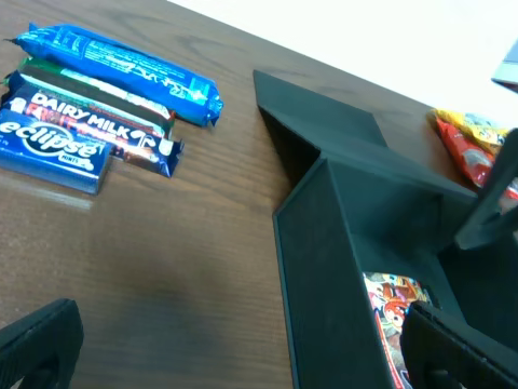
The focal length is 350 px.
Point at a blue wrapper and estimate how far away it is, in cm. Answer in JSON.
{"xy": [62, 43], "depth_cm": 29.0}
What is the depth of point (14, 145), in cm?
22.9
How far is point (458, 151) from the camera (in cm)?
55.3
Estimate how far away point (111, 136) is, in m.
0.275
